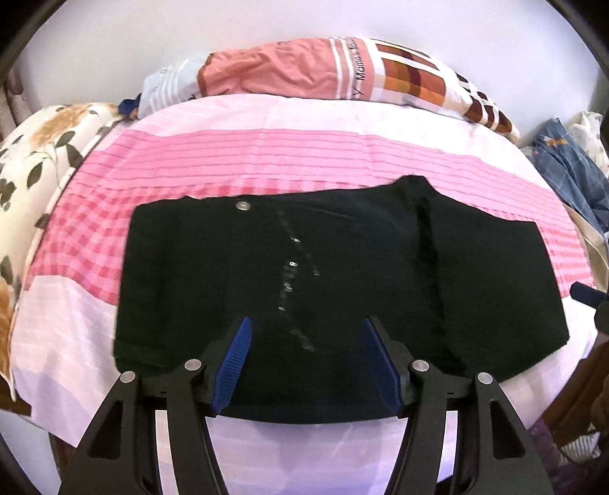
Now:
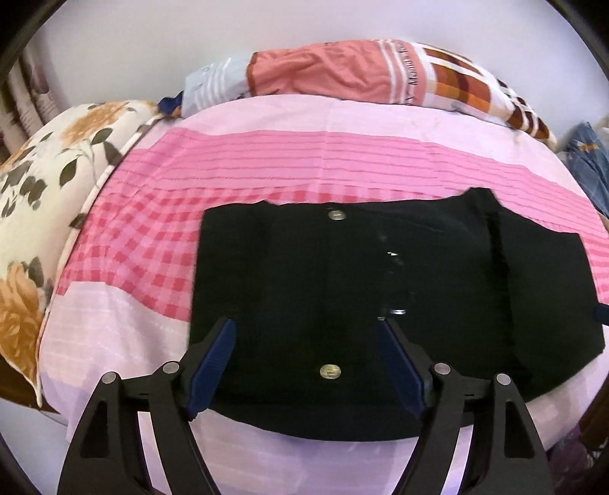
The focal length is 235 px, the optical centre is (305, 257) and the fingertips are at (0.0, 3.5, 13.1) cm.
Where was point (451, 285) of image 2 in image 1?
[364, 271]
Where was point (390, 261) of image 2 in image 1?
[294, 247]
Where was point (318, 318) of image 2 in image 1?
[221, 302]
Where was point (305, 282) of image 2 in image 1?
[209, 268]
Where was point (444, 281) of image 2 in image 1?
[355, 267]
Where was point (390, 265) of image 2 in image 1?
[294, 251]
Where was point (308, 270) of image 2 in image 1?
[212, 257]
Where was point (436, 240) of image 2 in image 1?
[348, 227]
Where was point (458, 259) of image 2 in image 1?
[375, 246]
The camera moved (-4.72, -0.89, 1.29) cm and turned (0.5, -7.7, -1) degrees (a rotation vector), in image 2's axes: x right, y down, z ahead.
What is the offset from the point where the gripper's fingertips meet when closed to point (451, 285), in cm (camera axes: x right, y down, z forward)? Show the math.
Match in image 1: (364, 271)
Lens distortion: too large to triangulate
Estimated depth ≈ 16.2 cm
Right of the camera ≈ 11.8 cm
Down from the camera ≈ 2.2 cm
Offset = (right, down, depth) − fingertips = (11.8, 2.2, 16.2) − (0.0, 3.5, 13.1) = (11.8, -1.3, 3.1) cm
Would closing now pinch that exact spot? no
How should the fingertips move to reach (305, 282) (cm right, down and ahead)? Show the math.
Match in image 1: (209, 268)
Lens distortion: too large to triangulate
Estimated depth ≈ 15.6 cm
Right of the camera = (x − centre x) × depth / focal length = (305 − 305) × 15.6 / 235 = 0.0 cm
Down from the camera = (y − centre y) × depth / focal length = (282 − 257) × 15.6 / 235 = 1.7 cm
Offset = (right, down, depth) − fingertips = (0.0, 1.7, 15.6) − (0.0, 3.5, 13.1) = (0.0, -1.8, 2.5) cm
Would closing now pinch that exact spot? no
